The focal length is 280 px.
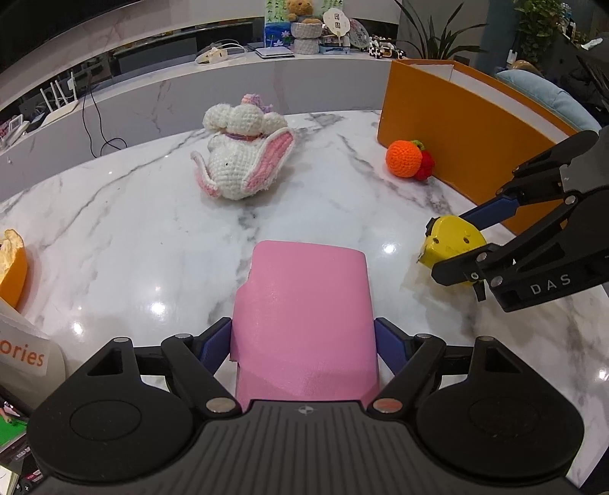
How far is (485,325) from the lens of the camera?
0.190m

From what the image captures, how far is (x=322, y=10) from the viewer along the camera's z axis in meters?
1.008

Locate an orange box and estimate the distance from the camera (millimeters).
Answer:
(468, 126), 240 millimeters

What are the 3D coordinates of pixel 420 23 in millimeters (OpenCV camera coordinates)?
(648, -1299, 1093)

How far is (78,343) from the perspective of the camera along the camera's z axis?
169mm

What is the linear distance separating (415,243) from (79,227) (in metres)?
0.357

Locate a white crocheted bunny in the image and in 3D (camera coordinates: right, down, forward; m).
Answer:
(240,156), at (-0.058, -0.088, 0.240)

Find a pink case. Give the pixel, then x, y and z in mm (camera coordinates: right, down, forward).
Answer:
(305, 320), at (0, 32, 137)

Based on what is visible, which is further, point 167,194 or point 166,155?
point 166,155

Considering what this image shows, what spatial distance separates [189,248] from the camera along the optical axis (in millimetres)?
233

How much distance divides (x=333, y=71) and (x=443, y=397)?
4.525 ft

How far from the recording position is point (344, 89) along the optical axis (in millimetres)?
1204

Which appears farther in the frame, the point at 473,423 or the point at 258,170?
the point at 258,170

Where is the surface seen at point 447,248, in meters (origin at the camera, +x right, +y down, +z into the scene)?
(0.097, -0.004, 0.177)

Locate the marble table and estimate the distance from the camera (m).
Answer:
[133, 236], 0.240 m

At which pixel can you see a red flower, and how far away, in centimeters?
[426, 166], 28.2 centimeters

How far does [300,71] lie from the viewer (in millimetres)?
1070

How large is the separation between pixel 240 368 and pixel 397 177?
26.9 centimetres

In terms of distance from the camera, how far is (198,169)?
24.8 centimetres

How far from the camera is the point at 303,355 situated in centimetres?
12.6

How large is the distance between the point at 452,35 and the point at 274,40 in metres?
0.975

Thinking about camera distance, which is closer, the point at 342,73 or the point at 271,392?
the point at 271,392
